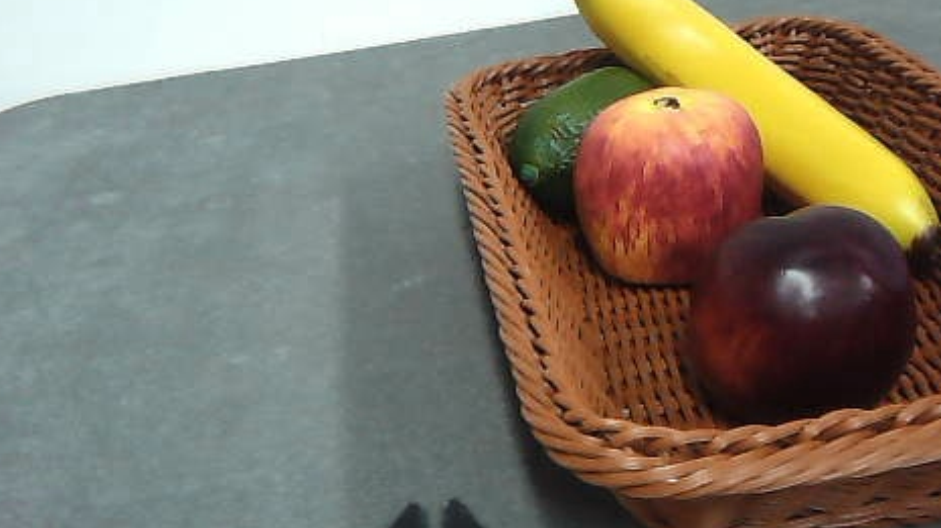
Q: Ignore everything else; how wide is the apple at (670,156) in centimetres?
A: 6.6cm.
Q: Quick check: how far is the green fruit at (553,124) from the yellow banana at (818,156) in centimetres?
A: 10.3cm.
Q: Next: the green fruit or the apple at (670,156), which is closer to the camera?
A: The apple.
